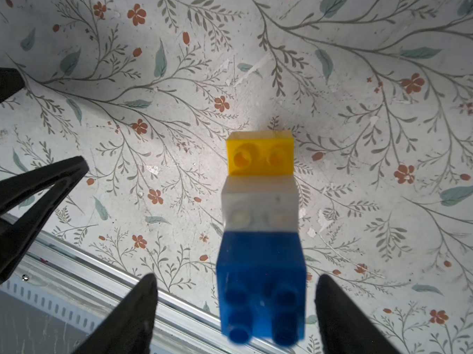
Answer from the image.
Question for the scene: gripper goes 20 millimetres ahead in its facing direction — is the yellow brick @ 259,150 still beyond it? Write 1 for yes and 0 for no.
1

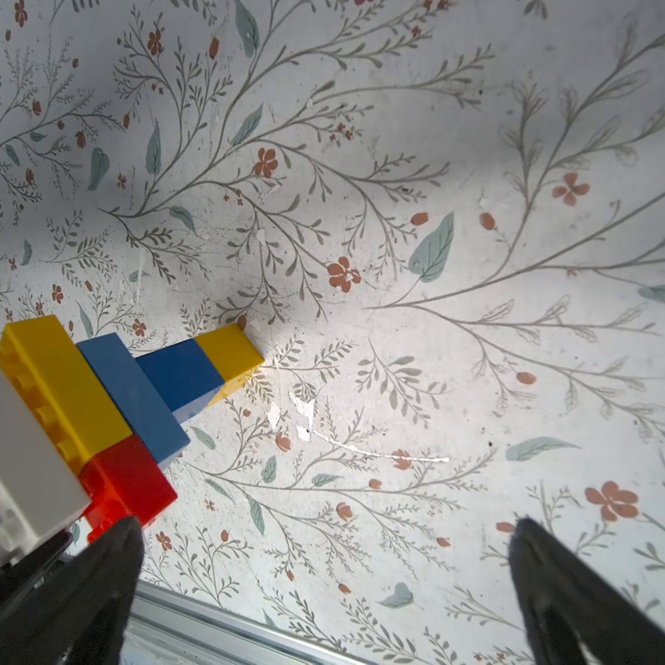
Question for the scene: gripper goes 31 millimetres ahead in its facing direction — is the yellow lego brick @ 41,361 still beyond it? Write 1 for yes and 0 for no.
1

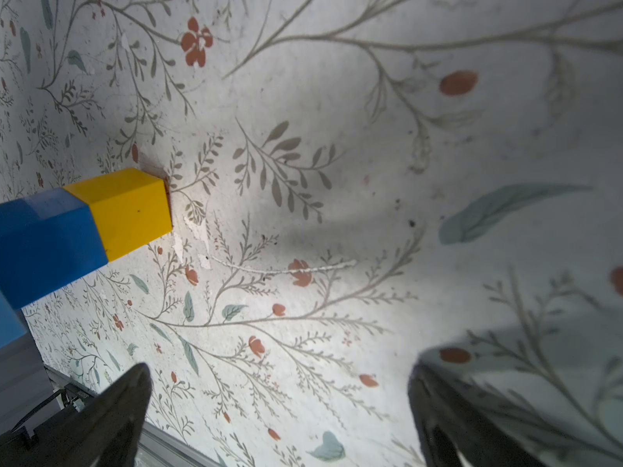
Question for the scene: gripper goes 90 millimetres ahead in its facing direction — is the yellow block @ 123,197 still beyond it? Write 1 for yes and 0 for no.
0

